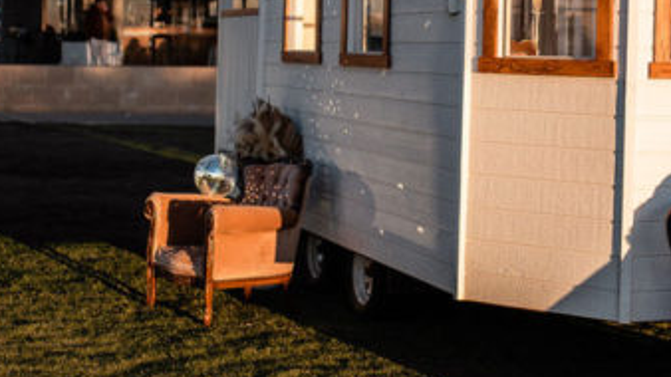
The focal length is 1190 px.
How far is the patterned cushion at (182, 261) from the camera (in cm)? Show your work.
Edge pixels: (154, 261), (205, 261)
Real size: about 31.3 cm
Apparent size = 205 - 154 = 51 px
Depth = focal length * real size / apparent size = 1190 * 31.3 / 51 = 730.3 cm
